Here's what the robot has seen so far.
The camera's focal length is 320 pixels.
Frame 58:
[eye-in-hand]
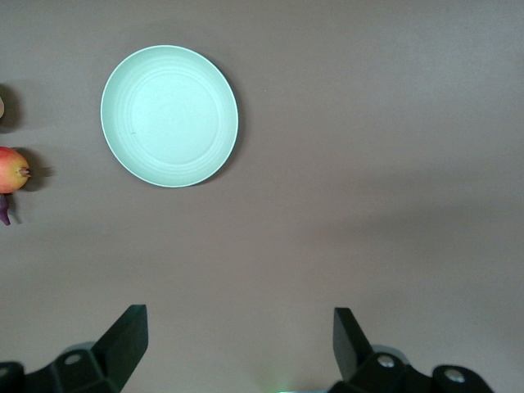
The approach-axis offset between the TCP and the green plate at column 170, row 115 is 39 cm.
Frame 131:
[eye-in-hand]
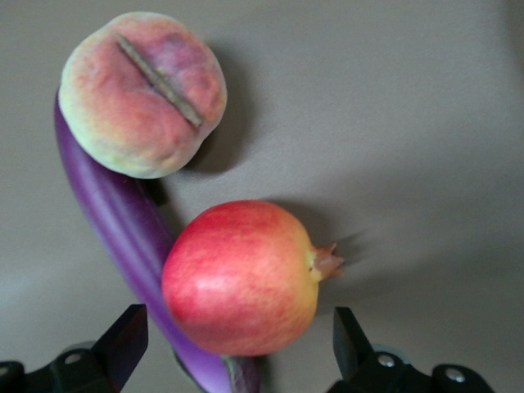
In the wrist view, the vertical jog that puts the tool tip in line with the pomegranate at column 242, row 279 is 3 cm up.
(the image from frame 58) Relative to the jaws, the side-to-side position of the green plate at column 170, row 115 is 14 cm to the left.
